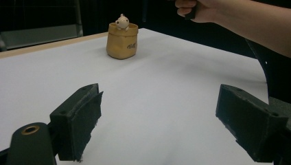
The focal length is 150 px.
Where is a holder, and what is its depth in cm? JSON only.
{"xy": [122, 43], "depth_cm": 36.3}
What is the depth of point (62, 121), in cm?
6.4
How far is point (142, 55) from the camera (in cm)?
42.1
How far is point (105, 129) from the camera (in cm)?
19.9
